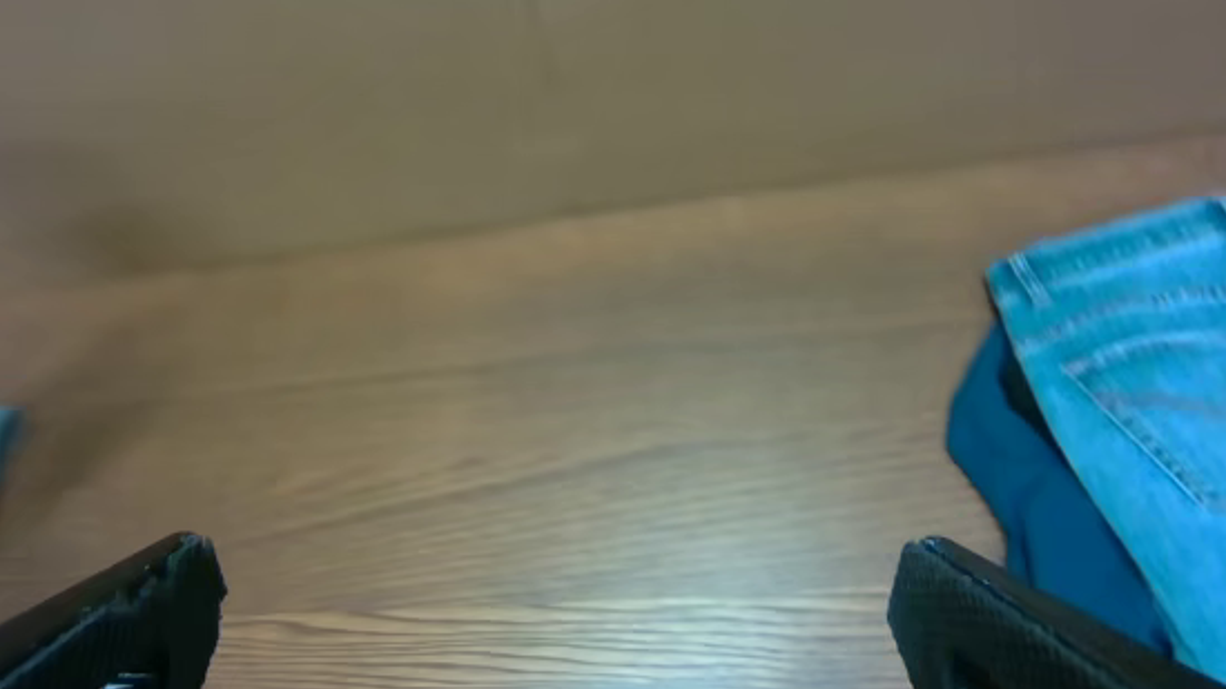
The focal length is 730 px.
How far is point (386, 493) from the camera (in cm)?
61.1
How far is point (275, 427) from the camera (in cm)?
67.0
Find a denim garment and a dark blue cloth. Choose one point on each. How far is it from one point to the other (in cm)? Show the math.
Denim garment: pixel (1155, 366), depth ≈ 49.5 cm
Dark blue cloth: pixel (1024, 496), depth ≈ 49.1 cm
Gap in the image plane ≈ 12.9 cm
Depth gap = 49.5 − 49.1 = 0.4 cm
Distance = √(gap in the image plane² + depth gap²) = √(12.9² + 0.4²) = 12.9 cm
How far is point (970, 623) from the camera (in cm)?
7.8
